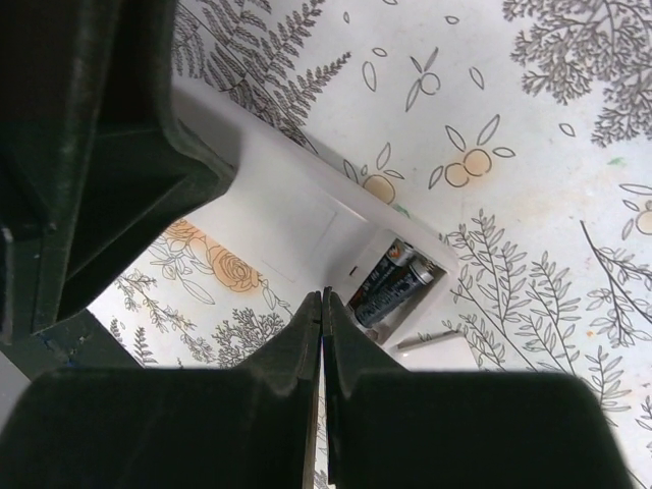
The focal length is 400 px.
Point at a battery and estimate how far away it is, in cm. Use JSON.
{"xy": [409, 279], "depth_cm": 14.8}
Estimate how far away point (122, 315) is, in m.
0.239
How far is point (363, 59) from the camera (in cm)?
13.8
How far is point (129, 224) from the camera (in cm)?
10.2
